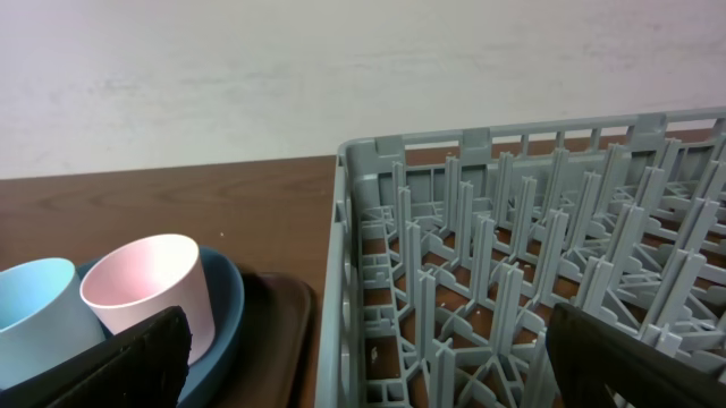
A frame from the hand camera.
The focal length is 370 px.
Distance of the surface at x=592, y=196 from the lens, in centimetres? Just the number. 32.5
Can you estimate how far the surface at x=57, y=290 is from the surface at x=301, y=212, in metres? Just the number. 0.256
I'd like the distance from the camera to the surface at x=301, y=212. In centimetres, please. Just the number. 47.1
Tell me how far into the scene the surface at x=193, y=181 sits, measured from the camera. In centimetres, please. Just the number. 57.7
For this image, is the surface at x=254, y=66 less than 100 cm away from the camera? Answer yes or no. Yes
